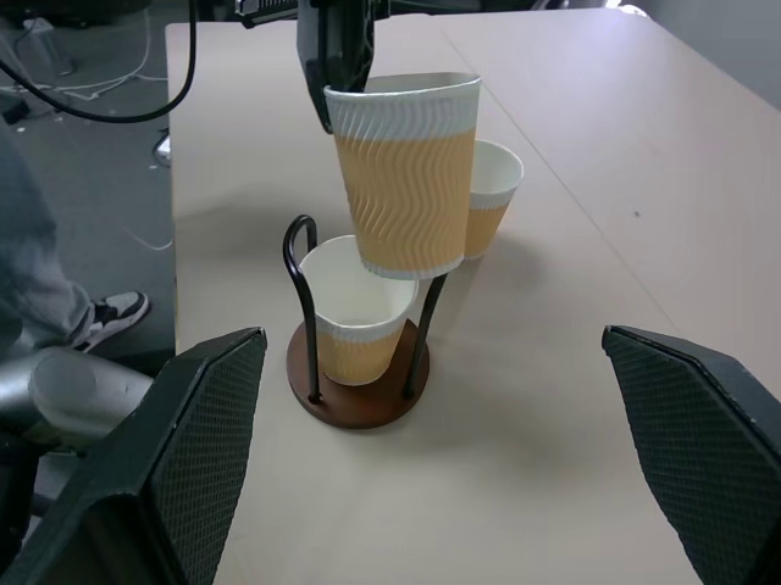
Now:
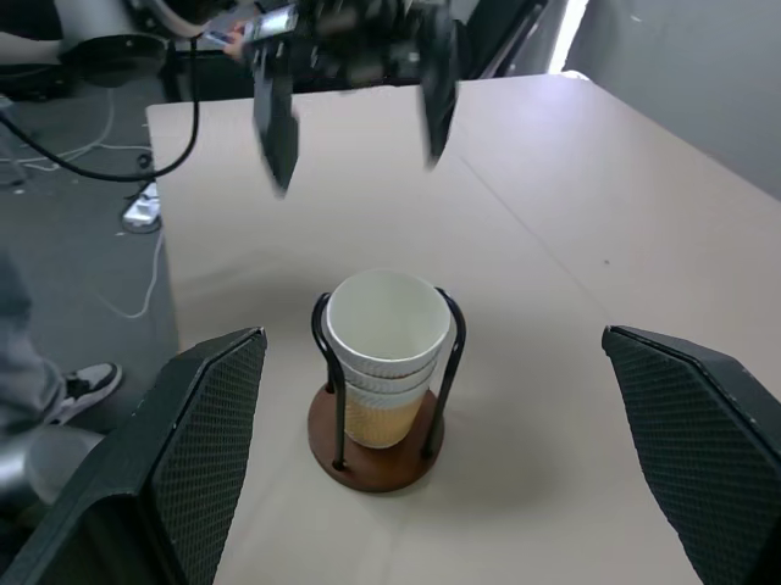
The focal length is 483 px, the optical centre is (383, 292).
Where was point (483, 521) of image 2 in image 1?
[459, 467]
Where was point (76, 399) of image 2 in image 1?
[104, 324]
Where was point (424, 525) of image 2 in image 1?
[396, 466]
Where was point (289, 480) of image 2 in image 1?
[264, 409]
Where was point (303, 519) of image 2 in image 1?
[273, 448]
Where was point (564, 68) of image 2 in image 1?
[621, 3]
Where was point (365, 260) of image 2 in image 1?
hidden
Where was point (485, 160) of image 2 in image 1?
[515, 97]
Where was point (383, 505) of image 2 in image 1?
[357, 441]
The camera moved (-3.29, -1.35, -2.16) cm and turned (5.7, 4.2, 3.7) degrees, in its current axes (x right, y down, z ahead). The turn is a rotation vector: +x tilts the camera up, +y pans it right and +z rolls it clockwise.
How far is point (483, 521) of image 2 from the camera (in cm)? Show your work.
Match in image 1: (459, 467)
Lens distortion: small
With the camera's turn undone = (459, 467) rotated by (-5.7, -4.2, -3.7) degrees = (439, 517)
Shift in x = 439 - 483 = -44 px
Pixels from centre = 439 - 383 = 56 px
Depth = (focal length * move right - pixels from centre * move ahead) / shift = (483 * (-3.29) - 56 * (-2.16)) / (-44) = (-1589.07 - (-120.96)) / (-44) = -1468.11 / (-44) = 33.4 cm
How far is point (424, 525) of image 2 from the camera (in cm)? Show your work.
Match in image 1: (396, 466)
Lens distortion: small
With the camera's turn undone = (396, 466) rotated by (-5.7, -4.2, -3.7) degrees = (374, 522)
Shift in x = 374 - 424 = -50 px
Pixels from centre = 374 - 383 = -9 px
Depth = (focal length * move right - pixels from centre * move ahead) / shift = (483 * (-3.29) - (-9) * (-2.16)) / (-50) = (-1589.07 - 19.44) / (-50) = -1608.51 / (-50) = 32.2 cm
